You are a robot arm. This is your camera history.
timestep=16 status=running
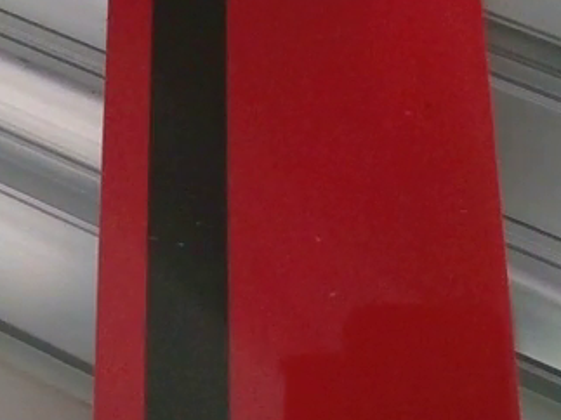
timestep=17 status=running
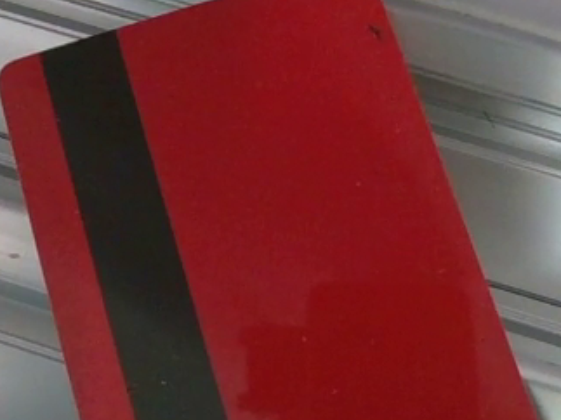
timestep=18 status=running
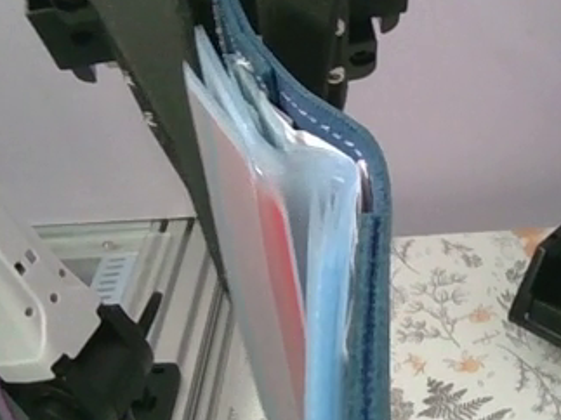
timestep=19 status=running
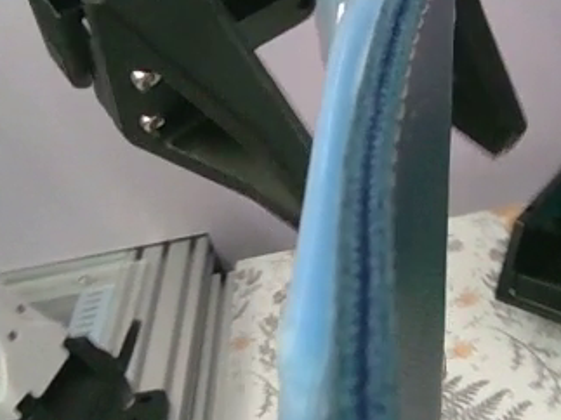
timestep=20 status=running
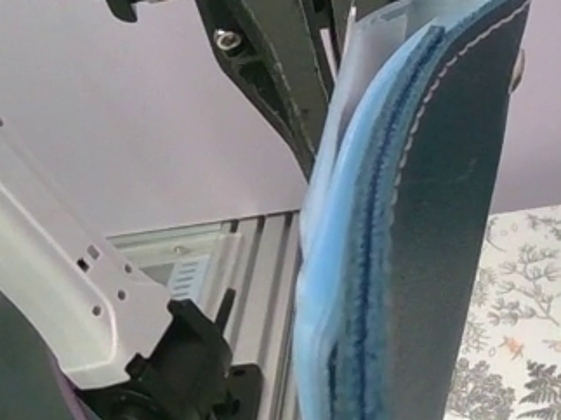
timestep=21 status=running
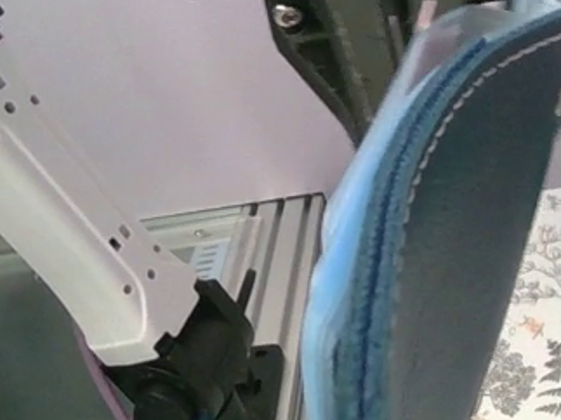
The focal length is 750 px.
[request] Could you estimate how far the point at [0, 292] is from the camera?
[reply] 0.815 m
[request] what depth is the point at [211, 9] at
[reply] 0.674 m
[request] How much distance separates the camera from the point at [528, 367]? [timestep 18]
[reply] 0.597 m
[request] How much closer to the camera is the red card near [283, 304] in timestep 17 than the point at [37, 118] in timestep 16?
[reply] 0.022 m
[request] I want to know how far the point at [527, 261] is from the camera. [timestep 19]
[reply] 0.597 m
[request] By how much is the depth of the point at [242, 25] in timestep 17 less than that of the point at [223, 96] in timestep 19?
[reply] 0.055 m
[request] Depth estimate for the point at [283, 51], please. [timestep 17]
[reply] 0.099 m
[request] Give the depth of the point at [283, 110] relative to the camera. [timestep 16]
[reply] 0.103 m
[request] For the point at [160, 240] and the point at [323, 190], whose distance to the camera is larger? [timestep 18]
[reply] the point at [160, 240]
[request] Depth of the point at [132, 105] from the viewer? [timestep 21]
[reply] 0.750 m
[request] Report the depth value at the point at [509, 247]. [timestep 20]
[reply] 0.653 m
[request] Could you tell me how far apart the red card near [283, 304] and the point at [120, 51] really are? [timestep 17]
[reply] 0.041 m
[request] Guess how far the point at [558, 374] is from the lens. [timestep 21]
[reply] 0.522 m
